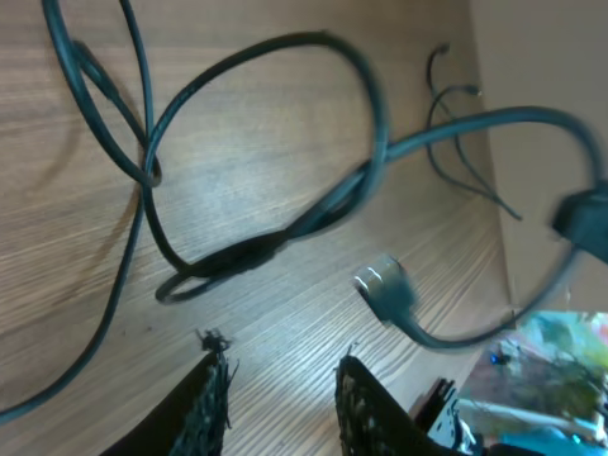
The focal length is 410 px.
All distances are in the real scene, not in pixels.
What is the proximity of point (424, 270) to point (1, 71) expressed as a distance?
0.545m

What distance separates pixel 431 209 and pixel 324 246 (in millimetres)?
269

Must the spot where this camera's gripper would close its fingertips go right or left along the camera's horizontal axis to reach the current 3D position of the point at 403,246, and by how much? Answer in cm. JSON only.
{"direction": "right", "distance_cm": 14.0}

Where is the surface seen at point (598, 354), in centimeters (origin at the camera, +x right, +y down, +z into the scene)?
(155.0, 66.5, 220.1)

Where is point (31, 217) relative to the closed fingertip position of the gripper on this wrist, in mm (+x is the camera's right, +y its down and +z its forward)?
(-155, -40, 138)

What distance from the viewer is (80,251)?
25.2 cm

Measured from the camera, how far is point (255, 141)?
1.210ft

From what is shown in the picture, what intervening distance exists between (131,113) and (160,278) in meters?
0.118

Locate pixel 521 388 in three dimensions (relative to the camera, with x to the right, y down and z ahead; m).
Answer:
(1.288, 0.953, 2.466)

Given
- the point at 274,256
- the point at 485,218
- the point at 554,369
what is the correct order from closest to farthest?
the point at 274,256
the point at 485,218
the point at 554,369

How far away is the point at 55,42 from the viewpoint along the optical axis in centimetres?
24.6

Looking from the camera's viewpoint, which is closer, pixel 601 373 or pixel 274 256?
pixel 274 256

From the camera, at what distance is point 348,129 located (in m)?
0.480

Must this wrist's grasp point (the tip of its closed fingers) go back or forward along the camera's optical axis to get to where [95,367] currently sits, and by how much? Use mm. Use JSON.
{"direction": "forward", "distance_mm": 161}

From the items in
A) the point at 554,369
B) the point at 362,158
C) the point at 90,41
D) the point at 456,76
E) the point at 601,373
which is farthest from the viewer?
the point at 554,369

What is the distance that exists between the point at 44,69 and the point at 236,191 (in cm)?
16.1

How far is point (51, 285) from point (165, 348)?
3.60 inches

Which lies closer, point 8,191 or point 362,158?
point 8,191

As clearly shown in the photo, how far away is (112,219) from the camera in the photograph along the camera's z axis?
0.881 ft

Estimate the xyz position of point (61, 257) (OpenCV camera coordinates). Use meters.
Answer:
(-0.148, 0.018, 0.244)

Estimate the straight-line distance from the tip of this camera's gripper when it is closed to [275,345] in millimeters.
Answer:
293

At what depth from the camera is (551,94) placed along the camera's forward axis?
2.502 feet

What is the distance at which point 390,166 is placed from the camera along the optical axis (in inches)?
21.57

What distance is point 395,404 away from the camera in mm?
69

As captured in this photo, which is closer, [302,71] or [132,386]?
[132,386]

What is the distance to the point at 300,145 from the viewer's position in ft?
1.363

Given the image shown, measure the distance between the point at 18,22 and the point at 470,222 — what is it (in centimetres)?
71.5
